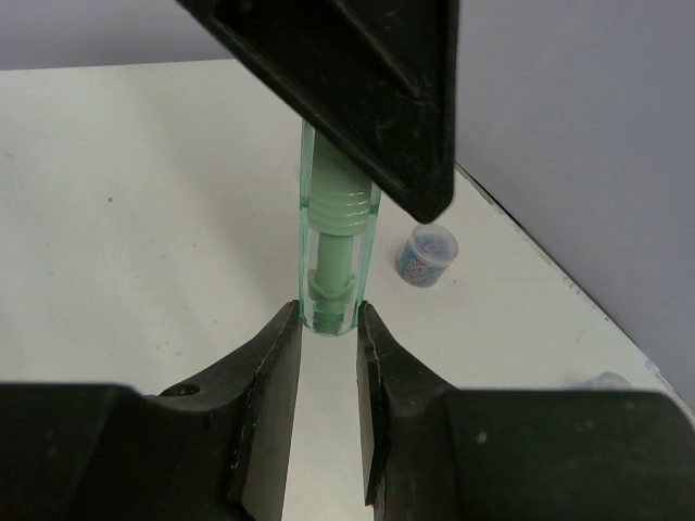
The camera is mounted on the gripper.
Question: Guess how far pixel column 388, row 48 is from the lens. Give it in m.
Answer: 0.104 m.

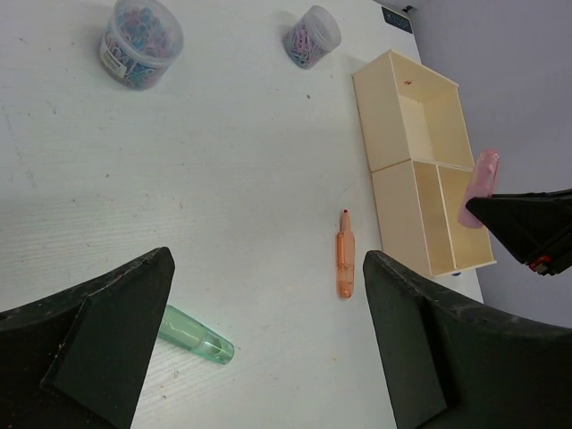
Question: Guess how far pixel column 381, row 20 is from the lens. Give it in m.
Answer: 0.663 m.

